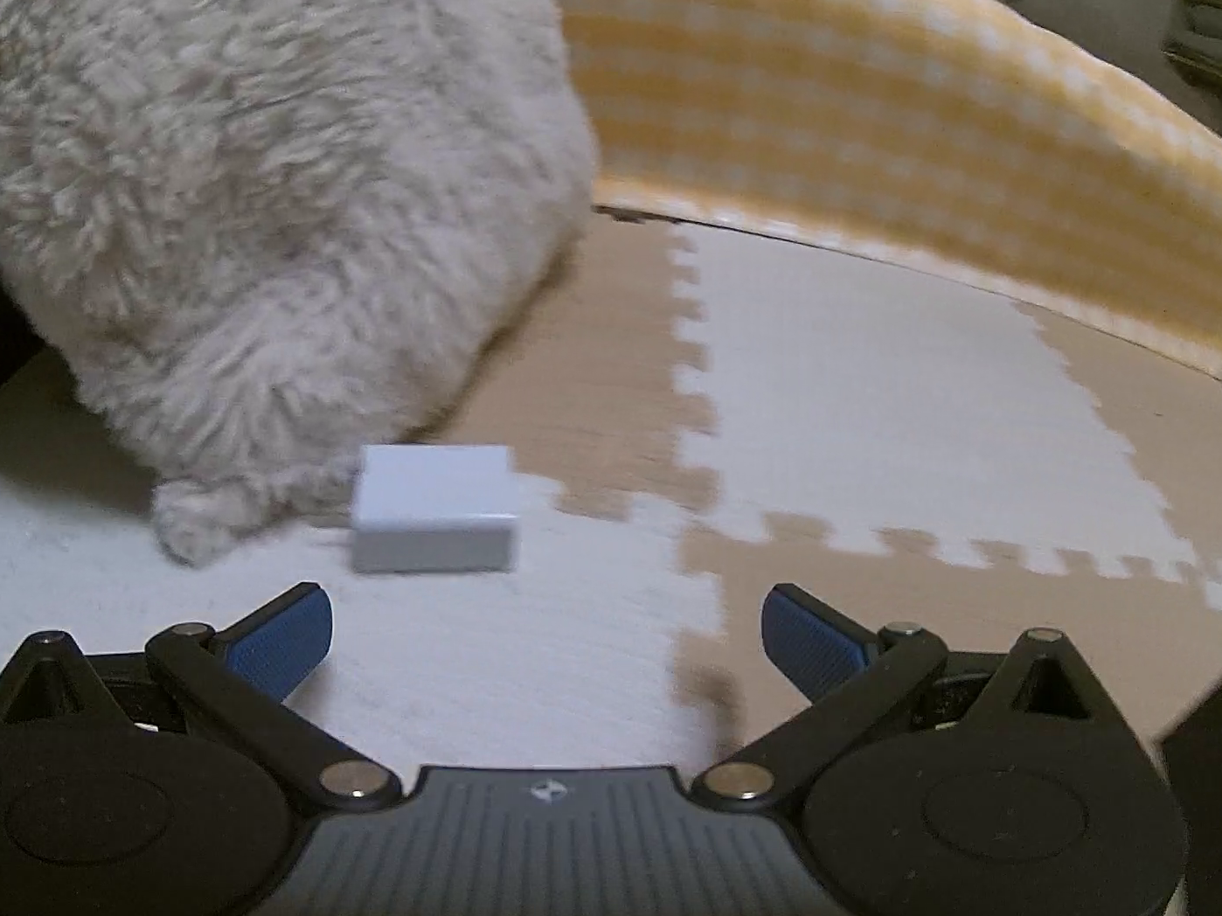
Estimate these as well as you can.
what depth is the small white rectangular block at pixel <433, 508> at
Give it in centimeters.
18.1 cm

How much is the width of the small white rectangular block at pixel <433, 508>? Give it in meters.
0.048 m

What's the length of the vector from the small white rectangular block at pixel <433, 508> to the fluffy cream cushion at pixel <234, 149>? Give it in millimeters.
114 mm

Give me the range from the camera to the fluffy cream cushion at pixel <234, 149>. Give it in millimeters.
147 mm

